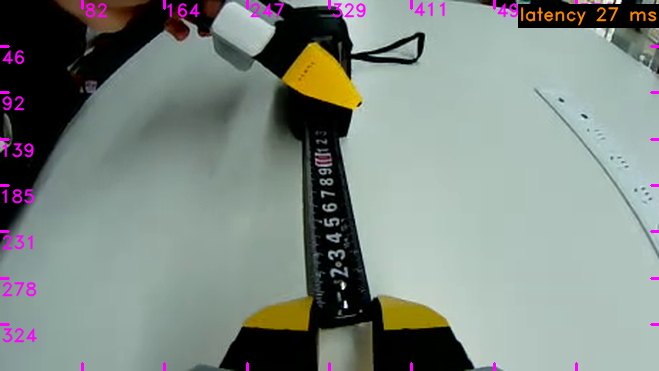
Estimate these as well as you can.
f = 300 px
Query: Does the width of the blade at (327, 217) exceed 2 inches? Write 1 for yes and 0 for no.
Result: 0
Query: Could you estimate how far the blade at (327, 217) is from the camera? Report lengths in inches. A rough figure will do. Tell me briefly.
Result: The z-distance from the camera to the blade at (327, 217) is 6 inches.
